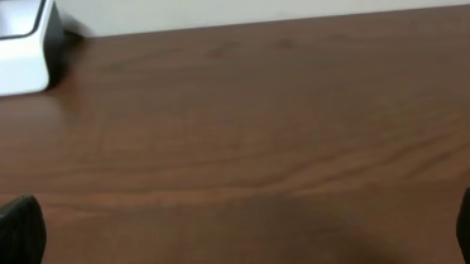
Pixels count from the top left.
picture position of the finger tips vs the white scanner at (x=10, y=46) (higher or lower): lower
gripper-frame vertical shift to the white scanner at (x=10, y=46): 3.2 inches down
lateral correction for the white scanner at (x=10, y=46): left
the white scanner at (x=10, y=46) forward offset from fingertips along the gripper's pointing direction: 13.7 inches
